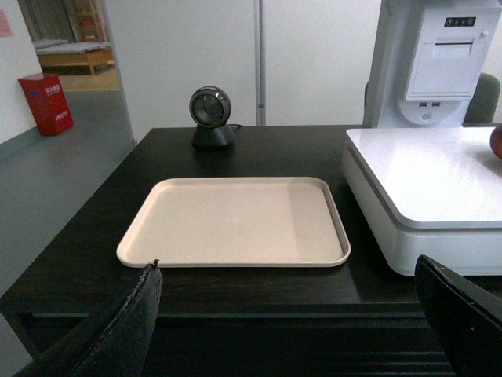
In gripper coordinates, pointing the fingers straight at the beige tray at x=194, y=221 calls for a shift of 11 centimetres to the left and 21 centimetres down.
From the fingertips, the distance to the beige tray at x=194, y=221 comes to 40 centimetres.
